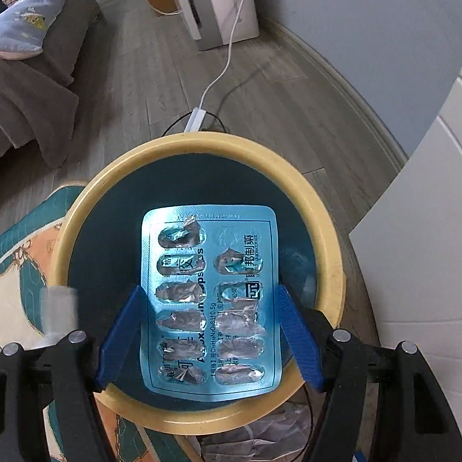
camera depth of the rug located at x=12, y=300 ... 25.5 centimetres
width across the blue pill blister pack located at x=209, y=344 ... 6.1 centimetres
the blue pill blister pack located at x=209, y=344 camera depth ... 10.2 centimetres
